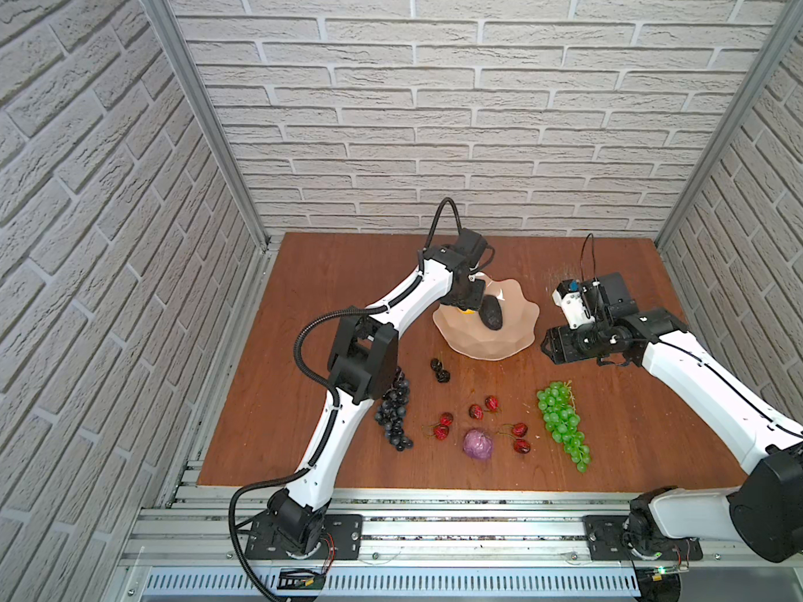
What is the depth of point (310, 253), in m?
1.22
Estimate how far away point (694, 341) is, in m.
0.55
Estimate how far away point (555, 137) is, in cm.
102.8
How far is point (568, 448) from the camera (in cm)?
84.7
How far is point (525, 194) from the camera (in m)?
1.18
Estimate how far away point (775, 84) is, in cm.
87.1
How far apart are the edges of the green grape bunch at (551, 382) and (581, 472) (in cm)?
18.1
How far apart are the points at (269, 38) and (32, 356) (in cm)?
69.0
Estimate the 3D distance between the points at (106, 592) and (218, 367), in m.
0.45
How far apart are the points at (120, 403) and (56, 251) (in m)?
0.28
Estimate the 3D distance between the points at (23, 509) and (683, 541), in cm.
101.6
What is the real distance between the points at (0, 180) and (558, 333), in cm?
81.2
